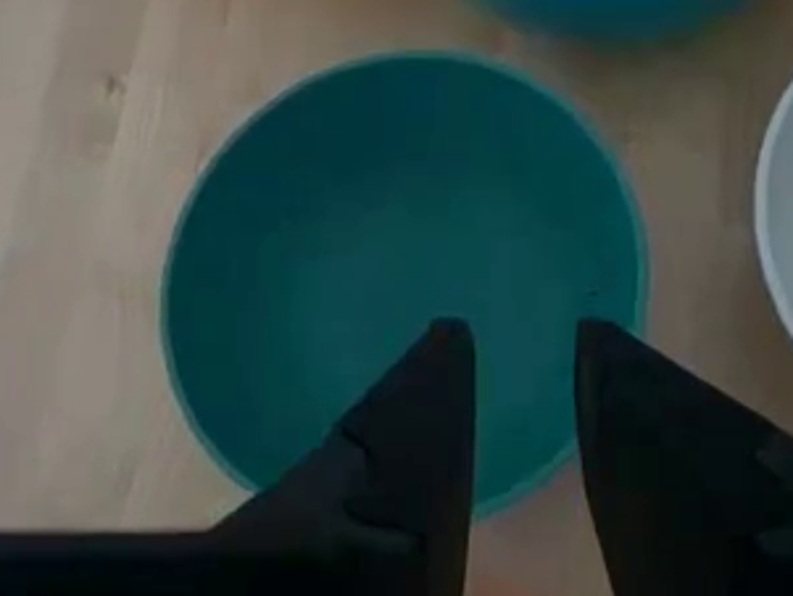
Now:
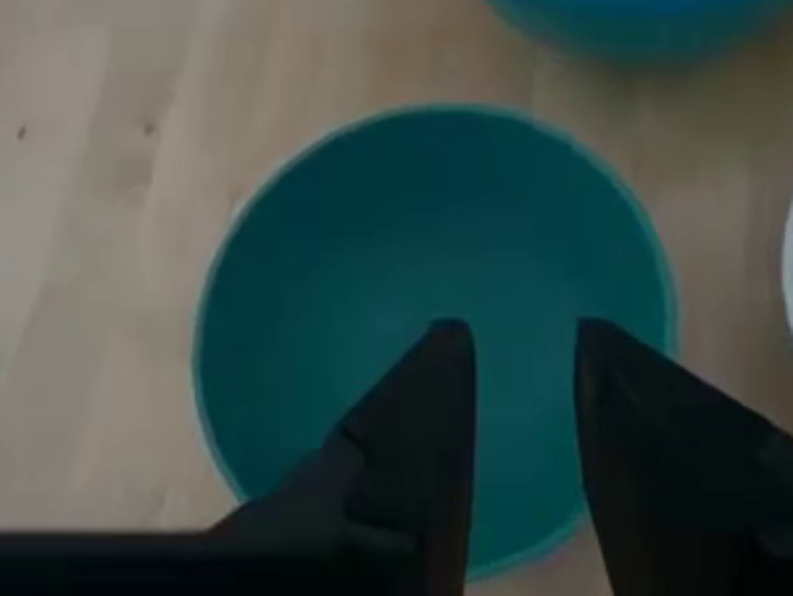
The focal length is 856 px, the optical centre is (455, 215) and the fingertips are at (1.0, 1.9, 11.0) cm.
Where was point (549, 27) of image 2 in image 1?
[517, 9]
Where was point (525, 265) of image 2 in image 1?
[497, 213]
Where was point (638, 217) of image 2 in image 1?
[608, 160]
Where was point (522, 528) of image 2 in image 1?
[501, 471]
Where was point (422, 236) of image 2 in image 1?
[392, 187]
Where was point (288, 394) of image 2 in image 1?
[261, 352]
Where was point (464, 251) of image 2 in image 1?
[436, 202]
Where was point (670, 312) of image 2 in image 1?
[641, 256]
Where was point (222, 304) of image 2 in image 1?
[191, 262]
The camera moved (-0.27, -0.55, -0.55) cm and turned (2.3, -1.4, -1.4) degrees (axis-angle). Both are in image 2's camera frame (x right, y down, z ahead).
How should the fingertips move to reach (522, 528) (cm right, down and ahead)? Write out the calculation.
In image 1: (501, 471)
Lens distortion: small, but there's too little parallax to triangulate reliably
Depth by eye ≈ 25.1 cm
Right of the camera = (x − centre x) × depth / focal length = (522 − 455) × 25.1 / 856 = 2.0 cm
Down from the camera = (y − centre y) × depth / focal length = (528 − 215) × 25.1 / 856 = 9.2 cm
From the fingertips = (right, down, depth) − fingertips = (2.0, 9.2, 25.1) − (1.0, 1.9, 11.0) = (1.0, 7.3, 14.1) cm
Is that point where the fingertips would close? no
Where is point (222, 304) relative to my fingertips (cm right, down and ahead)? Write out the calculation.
In image 1: (191, 262)
Lens distortion: small, but there's too little parallax to triangulate reliably
Depth by eye ≈ 28.3 cm
Right of the camera = (x − centre x) × depth / focal length = (222 − 455) × 28.3 / 856 = -7.7 cm
Down from the camera = (y − centre y) × depth / focal length = (304 − 215) × 28.3 / 856 = 2.9 cm
From the fingertips = (right, down, depth) − fingertips = (-7.7, 2.9, 28.3) − (1.0, 1.9, 11.0) = (-8.7, 1.0, 17.3) cm
Is that point where the fingertips would close? no
